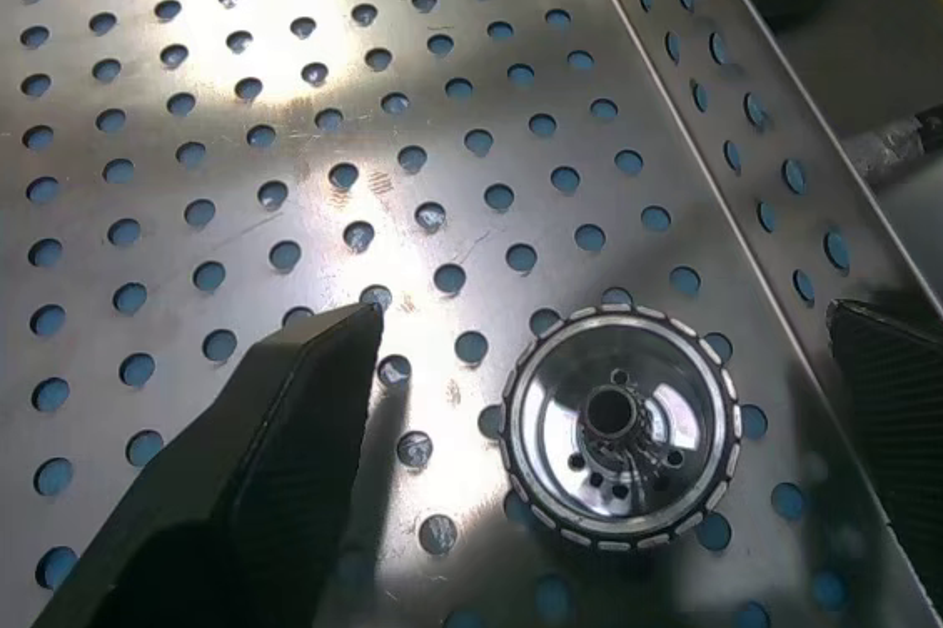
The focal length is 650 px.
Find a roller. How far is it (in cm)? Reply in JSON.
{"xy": [621, 426], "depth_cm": 9.4}
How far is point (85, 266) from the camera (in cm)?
12.5
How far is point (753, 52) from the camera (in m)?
0.12
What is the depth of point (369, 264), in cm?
12.8
